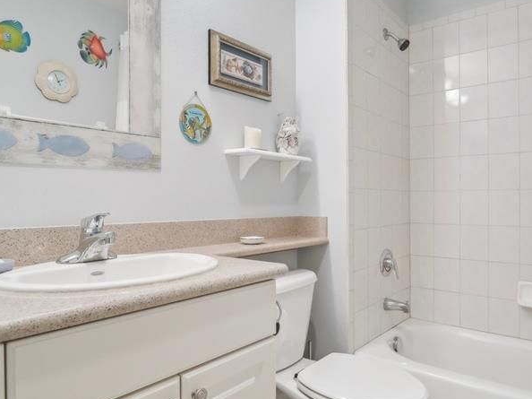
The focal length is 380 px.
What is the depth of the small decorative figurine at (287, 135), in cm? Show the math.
Edges: (290, 116), (286, 154)
True size ≈ 17.9 cm
Apparent size = √((290 - 286)² + (154 - 116)²) = 38 px
Depth = focal length · true size / apparent size = 380 · 17.9 / 38 = 179.0 cm
